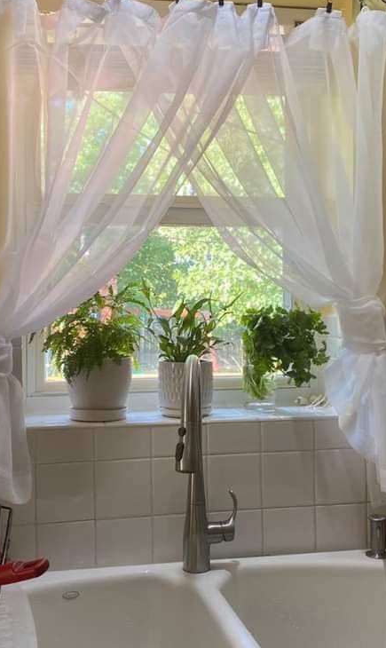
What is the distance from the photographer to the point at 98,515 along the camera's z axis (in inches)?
73.9

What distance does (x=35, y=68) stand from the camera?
69.5 inches

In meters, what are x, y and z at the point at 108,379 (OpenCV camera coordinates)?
(-0.18, 0.12, 1.90)

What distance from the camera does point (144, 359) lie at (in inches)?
83.4

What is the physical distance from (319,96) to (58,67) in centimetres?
57

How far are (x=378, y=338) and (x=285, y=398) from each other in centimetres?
34

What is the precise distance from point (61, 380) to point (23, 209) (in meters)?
0.48

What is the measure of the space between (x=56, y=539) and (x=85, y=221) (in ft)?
2.17

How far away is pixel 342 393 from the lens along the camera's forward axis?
75.1 inches

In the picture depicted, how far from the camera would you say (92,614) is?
178 cm

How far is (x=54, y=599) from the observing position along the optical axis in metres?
1.77

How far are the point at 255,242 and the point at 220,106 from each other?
11.5 inches

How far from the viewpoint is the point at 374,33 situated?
1888mm

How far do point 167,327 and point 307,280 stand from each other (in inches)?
13.5

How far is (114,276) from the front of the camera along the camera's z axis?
1.94 m

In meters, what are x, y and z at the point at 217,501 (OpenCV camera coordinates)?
(0.05, 0.38, 1.93)

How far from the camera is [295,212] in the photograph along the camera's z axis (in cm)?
184

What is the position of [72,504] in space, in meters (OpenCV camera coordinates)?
(-0.25, 0.38, 1.87)
